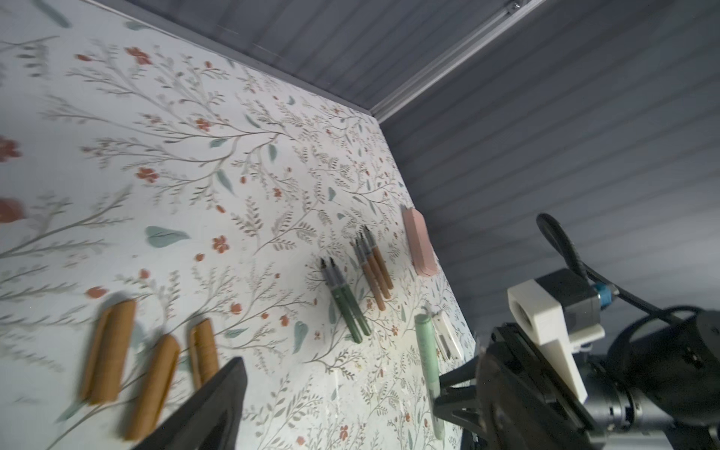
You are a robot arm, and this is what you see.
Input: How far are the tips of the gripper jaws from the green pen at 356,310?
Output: 27.4 centimetres
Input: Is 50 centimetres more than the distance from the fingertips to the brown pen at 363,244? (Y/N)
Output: Y
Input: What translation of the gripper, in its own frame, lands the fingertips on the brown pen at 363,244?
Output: right 0.8 centimetres, down 14.2 centimetres and forward 32.0 centimetres
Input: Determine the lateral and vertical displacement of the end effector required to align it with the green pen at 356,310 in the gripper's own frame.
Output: left 0.4 centimetres and down 17.7 centimetres
